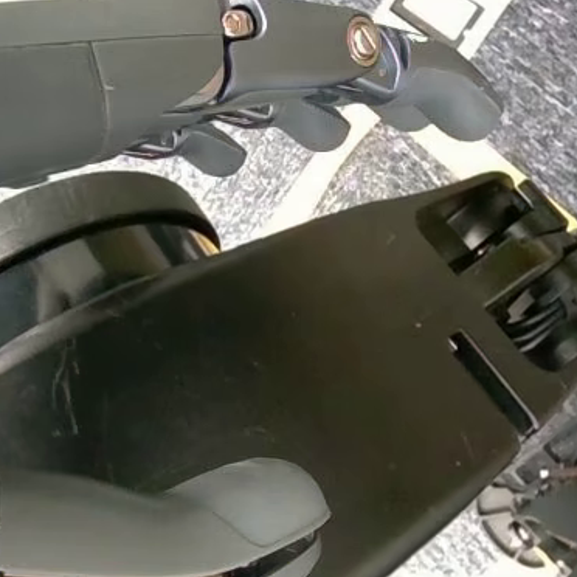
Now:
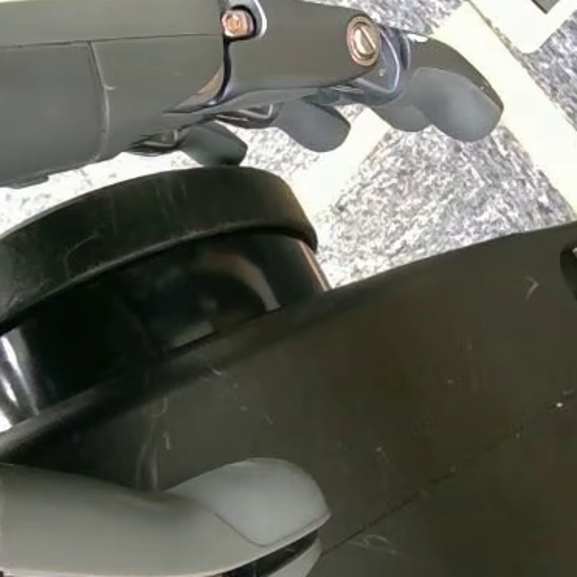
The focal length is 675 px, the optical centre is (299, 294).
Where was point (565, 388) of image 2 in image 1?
[424, 312]
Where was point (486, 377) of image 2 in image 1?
[350, 307]
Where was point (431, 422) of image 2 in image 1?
[302, 342]
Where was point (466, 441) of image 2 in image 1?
[333, 355]
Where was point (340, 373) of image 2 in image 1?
[219, 309]
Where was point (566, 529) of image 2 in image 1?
[430, 419]
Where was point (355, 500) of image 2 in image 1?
[237, 402]
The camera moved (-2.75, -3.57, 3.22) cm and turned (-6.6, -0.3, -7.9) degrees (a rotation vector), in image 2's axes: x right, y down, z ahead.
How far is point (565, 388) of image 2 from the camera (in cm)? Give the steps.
Match in image 1: (424, 312)
Lens distortion: small
Without the rotation = (424, 312) rotated by (6.6, 0.3, 7.9) degrees = (430, 252)
Parallax in y = 252 - 388 = -136 px
Pixels from centre = 252 - 294 = -42 px
Depth = (focal length × move down - pixels from centre × move ahead) / parallax = (675 × (-3.57) - (-42) × 3.22) / (-136) = (-2409.75 - (-135.24)) / (-136) = -2274.51 / (-136) = 16.7 cm
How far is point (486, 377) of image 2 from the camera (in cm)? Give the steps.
Match in image 1: (350, 307)
Lens distortion: small
Without the rotation = (350, 307) rotated by (6.6, 0.3, 7.9) degrees = (357, 236)
Parallax in y = 236 - 377 = -141 px
Pixels from centre = 236 - 294 = -58 px
Depth = (focal length × move down - pixels from centre × move ahead) / parallax = (675 × (-3.57) - (-58) × 3.22) / (-141) = (-2409.75 - (-186.76)) / (-141) = -2222.99 / (-141) = 15.8 cm
